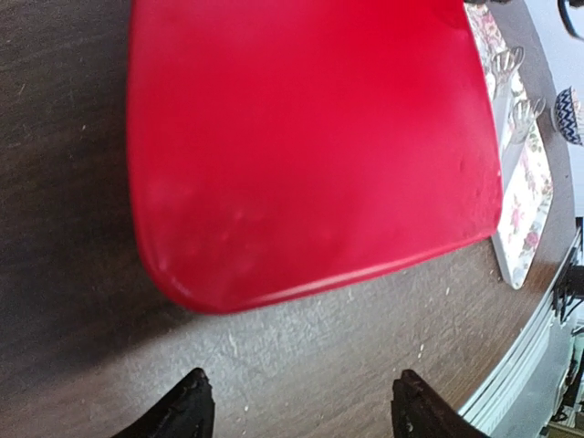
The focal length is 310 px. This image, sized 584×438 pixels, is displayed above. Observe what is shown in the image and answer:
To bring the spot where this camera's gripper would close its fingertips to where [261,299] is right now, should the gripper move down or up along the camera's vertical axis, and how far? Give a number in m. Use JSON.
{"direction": "up", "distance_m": 0.034}

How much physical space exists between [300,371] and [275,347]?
0.024 metres

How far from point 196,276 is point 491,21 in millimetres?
421

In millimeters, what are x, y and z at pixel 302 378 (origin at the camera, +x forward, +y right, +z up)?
(164, 1, -87)

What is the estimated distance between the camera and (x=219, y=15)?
0.072m

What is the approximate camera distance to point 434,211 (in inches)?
4.65

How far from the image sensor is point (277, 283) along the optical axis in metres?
0.084

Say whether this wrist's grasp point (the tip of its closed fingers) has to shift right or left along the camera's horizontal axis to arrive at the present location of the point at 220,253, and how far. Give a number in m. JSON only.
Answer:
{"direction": "left", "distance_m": 0.021}

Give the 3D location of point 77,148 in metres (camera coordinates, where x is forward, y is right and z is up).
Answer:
(0.106, -0.097, 0.035)

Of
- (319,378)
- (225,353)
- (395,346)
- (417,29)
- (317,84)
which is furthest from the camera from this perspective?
(395,346)

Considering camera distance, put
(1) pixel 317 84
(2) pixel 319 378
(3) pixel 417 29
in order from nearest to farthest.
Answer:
1. (1) pixel 317 84
2. (3) pixel 417 29
3. (2) pixel 319 378

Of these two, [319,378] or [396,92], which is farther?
[319,378]

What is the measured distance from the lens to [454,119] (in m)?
0.127

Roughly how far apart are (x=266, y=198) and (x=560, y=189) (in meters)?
0.611

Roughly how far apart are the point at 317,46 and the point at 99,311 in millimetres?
137

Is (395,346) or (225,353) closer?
(225,353)

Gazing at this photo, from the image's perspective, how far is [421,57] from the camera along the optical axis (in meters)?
0.115

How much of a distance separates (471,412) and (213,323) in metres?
0.326

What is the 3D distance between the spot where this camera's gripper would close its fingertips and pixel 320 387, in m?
0.089

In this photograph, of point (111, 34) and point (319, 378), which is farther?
point (319, 378)

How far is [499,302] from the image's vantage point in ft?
0.936

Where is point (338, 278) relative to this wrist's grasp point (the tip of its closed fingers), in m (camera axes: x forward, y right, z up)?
(0.001, 0.011, 0.037)

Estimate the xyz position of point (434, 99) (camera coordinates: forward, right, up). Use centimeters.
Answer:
(11.9, 6.0, 5.7)

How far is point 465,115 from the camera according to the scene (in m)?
0.132

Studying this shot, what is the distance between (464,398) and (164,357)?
11.89 inches

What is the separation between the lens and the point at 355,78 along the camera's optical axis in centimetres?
9.7

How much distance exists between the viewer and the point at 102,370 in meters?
0.112
